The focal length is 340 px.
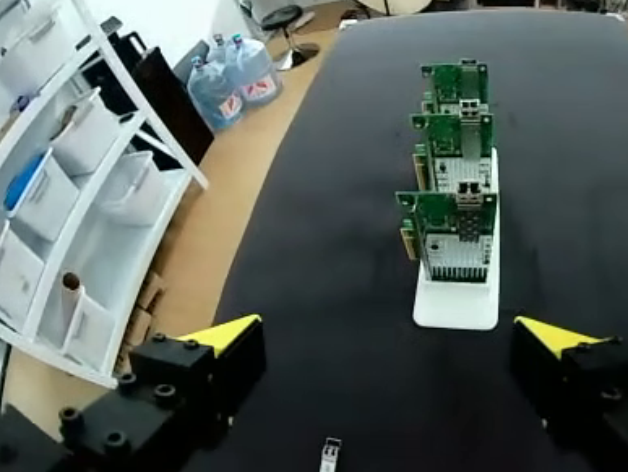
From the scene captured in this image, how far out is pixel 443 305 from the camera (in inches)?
11.94

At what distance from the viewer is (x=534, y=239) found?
29.9cm

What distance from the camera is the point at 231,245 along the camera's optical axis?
1510 millimetres

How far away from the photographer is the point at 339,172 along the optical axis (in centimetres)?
44.8

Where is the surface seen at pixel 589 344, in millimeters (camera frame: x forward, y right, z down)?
(65, 70, 32)

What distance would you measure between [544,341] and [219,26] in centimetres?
287.2

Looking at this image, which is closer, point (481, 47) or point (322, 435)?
point (322, 435)

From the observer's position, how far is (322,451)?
0.909ft

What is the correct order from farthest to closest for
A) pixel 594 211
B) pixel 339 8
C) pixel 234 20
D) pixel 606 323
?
pixel 339 8, pixel 234 20, pixel 594 211, pixel 606 323

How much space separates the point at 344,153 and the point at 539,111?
29.0 centimetres

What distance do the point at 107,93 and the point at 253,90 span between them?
924 mm

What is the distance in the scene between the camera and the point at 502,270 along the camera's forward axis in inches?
11.78

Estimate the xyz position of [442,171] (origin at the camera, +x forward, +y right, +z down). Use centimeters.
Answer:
(27.5, 11.0, -5.6)

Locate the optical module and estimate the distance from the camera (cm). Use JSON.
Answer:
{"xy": [328, 466], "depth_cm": 26.2}

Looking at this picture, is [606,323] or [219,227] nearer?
[606,323]

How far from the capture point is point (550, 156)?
13.27 inches

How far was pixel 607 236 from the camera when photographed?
0.262 meters

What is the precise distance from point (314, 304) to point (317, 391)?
95 millimetres
